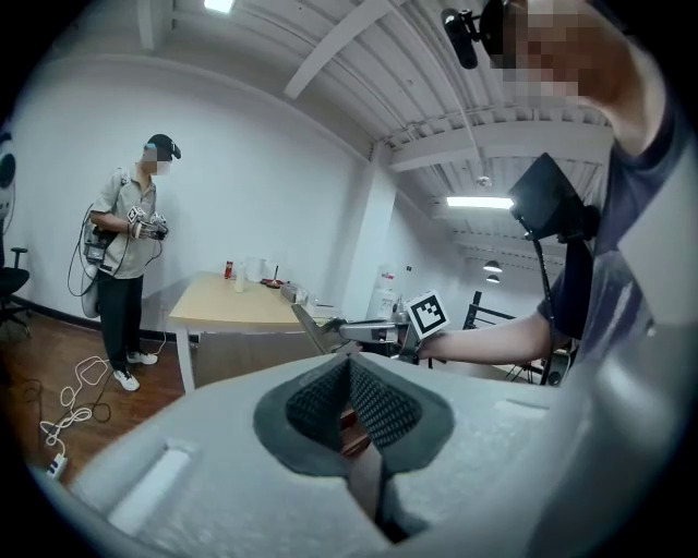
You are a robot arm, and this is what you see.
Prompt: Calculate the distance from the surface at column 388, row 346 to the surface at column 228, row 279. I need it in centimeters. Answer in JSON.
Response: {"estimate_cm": 143.2}

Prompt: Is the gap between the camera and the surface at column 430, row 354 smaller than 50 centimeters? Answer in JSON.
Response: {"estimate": true}

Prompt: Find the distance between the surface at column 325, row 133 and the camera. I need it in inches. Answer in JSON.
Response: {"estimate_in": 62.5}

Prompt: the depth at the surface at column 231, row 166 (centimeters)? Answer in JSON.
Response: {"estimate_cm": 114.3}

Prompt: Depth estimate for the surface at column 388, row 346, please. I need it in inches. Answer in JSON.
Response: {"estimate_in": 11.0}

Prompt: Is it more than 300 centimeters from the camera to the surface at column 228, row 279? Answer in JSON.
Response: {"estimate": false}

